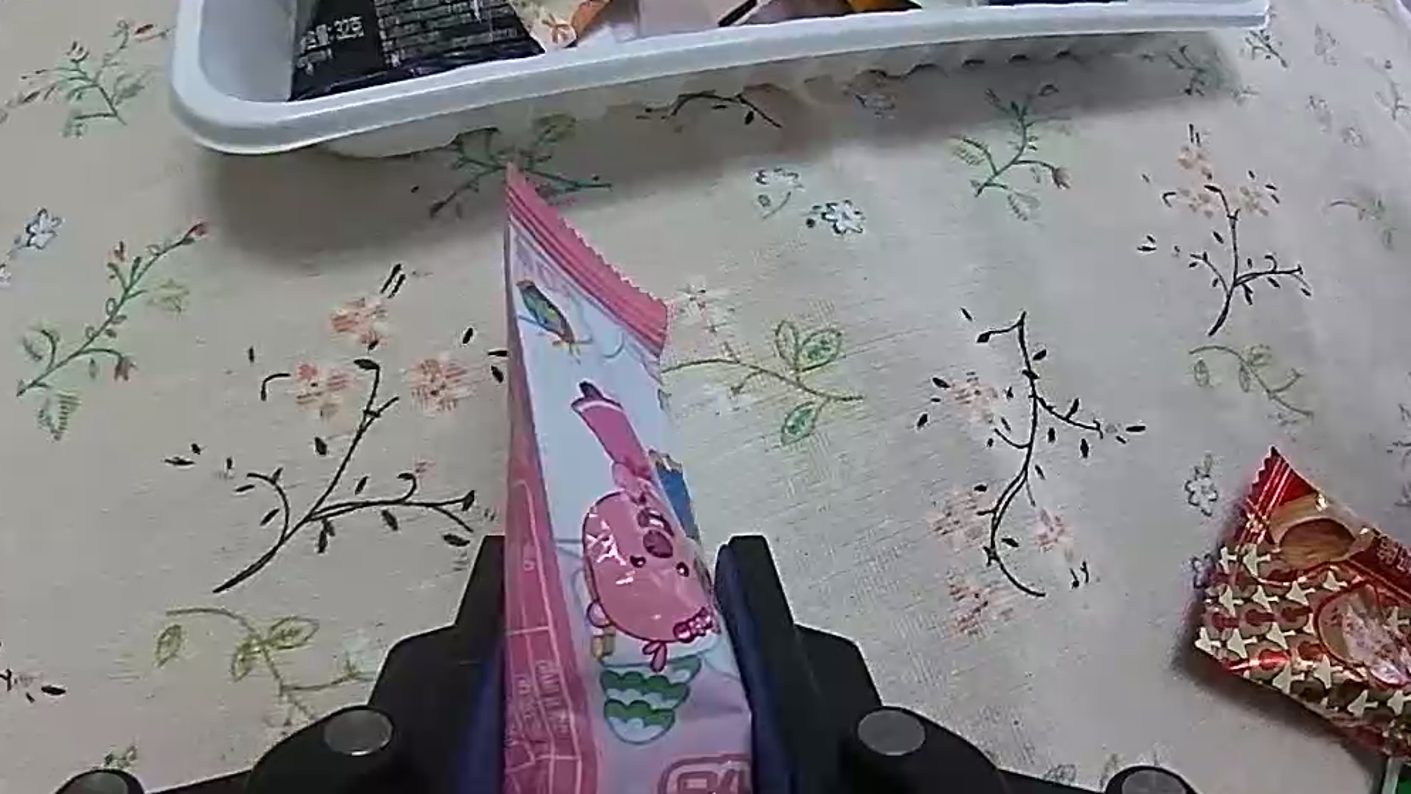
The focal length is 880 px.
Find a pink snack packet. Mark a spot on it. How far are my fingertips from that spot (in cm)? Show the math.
Where the fingertips would meet: pixel (618, 573), depth ≈ 13.1 cm
Pink snack packet: pixel (629, 719), depth ≈ 8.0 cm
Ahead = object depth − fingertip depth = 8.0 − 13.1 = -5.1 cm
Right of the fingertips ≈ 0.1 cm
Down from the fingertips ≈ 0.2 cm
Straight-line distance = √(ahead² + right² + down²) = √((-5.1)² + 0.1² + 0.2²) = 5.1 cm
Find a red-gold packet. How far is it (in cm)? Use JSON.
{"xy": [1315, 610], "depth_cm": 11.1}
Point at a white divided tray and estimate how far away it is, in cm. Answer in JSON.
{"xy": [234, 13], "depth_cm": 15.9}
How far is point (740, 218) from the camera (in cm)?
16.4
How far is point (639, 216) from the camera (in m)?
0.163
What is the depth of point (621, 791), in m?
0.076
